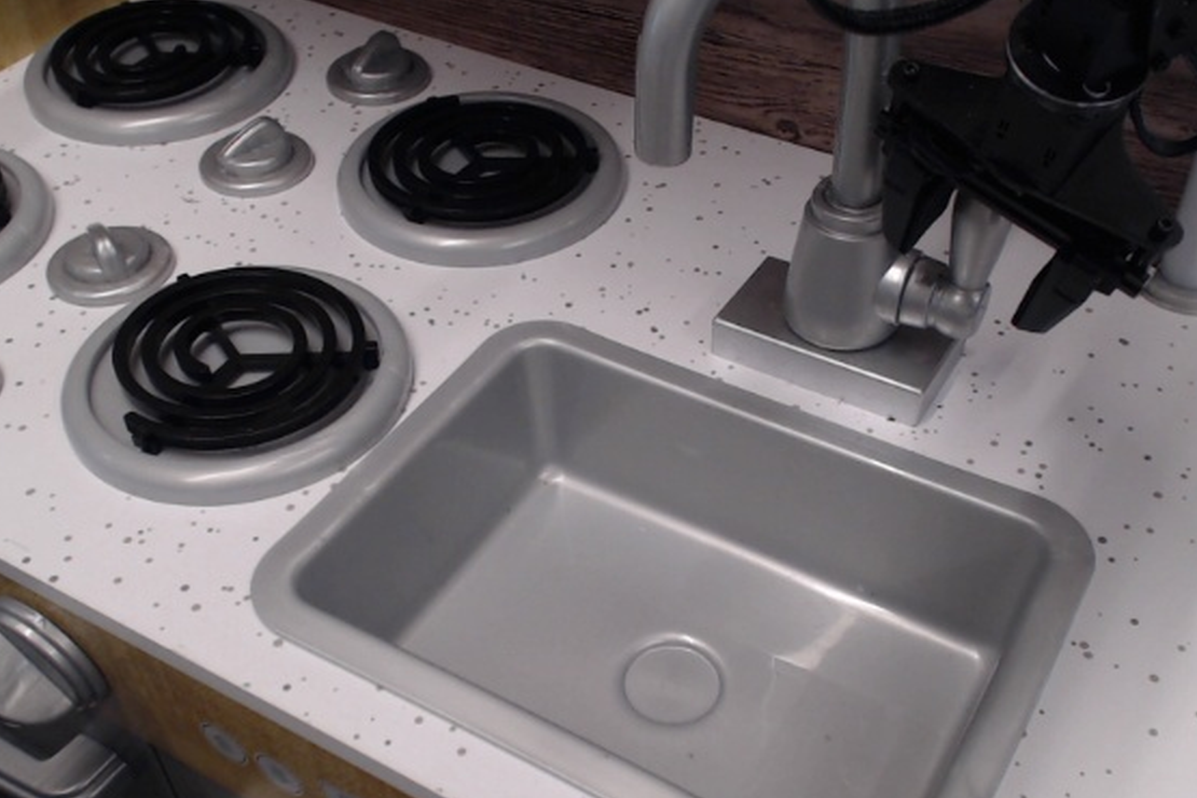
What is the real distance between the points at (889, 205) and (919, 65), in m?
0.049
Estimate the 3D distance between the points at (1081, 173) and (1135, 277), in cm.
3.7
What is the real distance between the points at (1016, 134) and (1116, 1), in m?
0.063
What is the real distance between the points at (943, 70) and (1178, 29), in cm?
9.2
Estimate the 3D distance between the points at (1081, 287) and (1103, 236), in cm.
1.8
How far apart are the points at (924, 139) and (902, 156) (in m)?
0.009
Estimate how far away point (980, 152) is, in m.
0.401
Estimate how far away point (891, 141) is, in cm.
43.4
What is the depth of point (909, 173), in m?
0.425
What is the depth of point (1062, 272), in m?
0.413
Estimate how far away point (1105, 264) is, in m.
0.403
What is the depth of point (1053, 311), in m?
0.430
